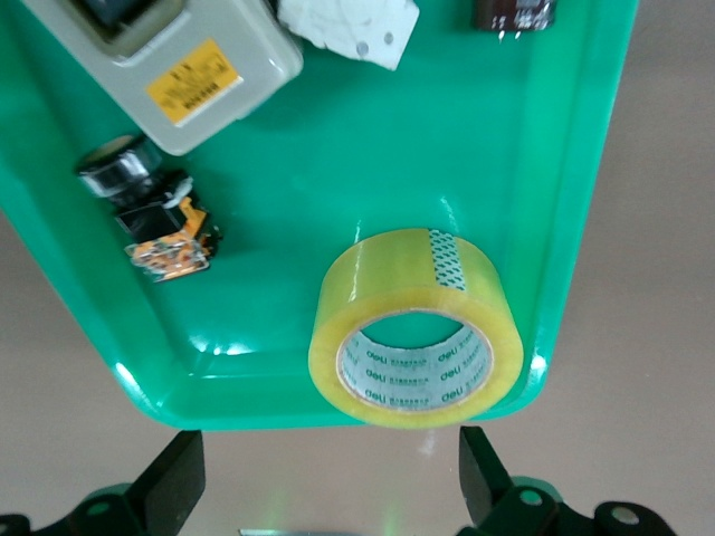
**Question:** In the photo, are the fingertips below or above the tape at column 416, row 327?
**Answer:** Below.

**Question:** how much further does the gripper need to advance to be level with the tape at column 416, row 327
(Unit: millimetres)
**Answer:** 115 mm forward.

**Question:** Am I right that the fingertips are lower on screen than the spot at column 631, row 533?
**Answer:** Nope.

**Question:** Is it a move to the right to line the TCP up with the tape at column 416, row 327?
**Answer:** Yep.

